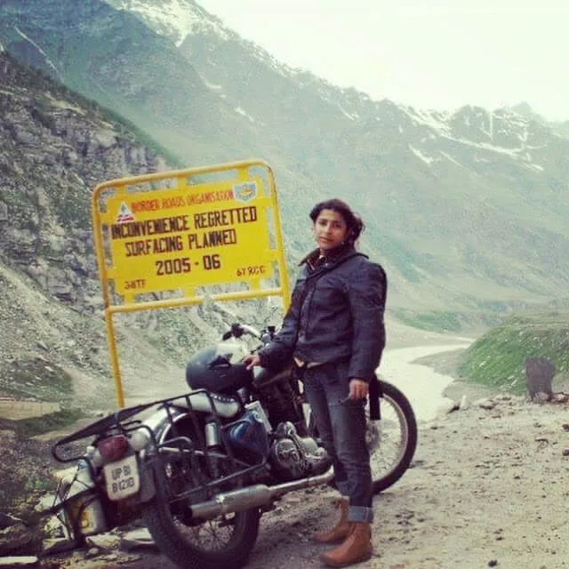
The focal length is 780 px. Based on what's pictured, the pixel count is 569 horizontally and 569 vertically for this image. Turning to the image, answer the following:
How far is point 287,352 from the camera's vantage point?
16.4 feet

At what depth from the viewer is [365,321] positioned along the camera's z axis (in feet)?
14.7

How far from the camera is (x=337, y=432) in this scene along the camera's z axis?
473cm

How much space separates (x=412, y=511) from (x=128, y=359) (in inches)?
1086

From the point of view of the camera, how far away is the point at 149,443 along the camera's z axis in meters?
4.39

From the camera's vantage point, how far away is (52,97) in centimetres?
4700

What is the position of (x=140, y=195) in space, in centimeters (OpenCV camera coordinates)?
(-136, -85, 735)

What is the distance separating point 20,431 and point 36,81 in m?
37.3

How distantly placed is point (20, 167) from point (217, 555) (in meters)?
35.7

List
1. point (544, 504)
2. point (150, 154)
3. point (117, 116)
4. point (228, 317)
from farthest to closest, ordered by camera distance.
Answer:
point (117, 116), point (150, 154), point (228, 317), point (544, 504)

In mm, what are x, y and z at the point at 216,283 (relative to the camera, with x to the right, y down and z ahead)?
(-633, -12, 7223)

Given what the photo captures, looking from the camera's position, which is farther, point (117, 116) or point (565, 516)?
point (117, 116)

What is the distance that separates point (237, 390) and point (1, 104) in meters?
39.5

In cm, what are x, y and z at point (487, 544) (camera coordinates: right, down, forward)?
(123, 157, 470)

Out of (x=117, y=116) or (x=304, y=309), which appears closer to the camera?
(x=304, y=309)

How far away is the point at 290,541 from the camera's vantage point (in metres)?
5.21

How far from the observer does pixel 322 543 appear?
5082 mm

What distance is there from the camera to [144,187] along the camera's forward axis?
46.9 m

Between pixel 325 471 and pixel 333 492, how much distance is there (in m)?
1.06

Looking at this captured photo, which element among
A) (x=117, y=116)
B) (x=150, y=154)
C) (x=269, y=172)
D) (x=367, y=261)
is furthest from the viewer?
(x=117, y=116)

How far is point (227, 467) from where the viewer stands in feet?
15.8

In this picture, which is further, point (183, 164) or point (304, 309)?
point (183, 164)

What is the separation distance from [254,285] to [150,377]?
80.1 ft
